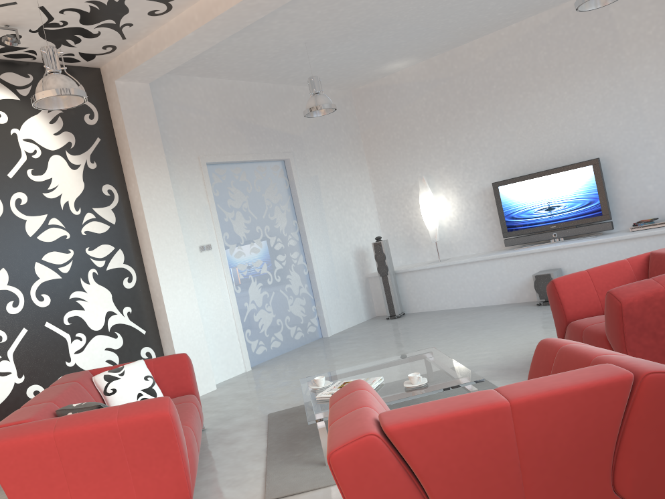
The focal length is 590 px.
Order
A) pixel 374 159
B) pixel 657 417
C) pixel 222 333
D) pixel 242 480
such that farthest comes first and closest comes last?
pixel 374 159 → pixel 222 333 → pixel 242 480 → pixel 657 417

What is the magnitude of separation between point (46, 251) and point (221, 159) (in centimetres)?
239

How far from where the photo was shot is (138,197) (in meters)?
5.98

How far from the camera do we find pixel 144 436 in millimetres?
3049

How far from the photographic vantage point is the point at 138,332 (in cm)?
593

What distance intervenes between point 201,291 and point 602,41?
18.1ft

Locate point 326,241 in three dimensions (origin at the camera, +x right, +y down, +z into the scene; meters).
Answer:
(-0.08, -0.11, 8.35)

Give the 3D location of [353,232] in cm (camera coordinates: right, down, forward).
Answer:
(31, -26, 885)

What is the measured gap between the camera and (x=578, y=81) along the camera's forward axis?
7260 mm

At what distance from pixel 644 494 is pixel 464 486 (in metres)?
0.58

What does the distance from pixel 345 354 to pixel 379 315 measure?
2.37 meters

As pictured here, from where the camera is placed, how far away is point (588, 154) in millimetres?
7319

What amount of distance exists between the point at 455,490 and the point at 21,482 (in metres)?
2.27

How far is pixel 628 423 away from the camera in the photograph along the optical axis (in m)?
1.83

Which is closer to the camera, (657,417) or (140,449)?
(657,417)

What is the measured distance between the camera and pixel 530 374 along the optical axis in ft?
8.73

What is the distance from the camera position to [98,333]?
5614 millimetres

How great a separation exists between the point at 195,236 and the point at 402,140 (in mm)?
3758

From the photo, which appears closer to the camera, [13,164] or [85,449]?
[85,449]

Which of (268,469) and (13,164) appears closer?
(268,469)

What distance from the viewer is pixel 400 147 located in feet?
29.4

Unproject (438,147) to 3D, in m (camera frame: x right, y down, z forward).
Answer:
(1.54, -1.48, 8.56)

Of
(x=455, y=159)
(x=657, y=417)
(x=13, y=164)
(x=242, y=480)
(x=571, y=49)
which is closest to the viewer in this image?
(x=657, y=417)
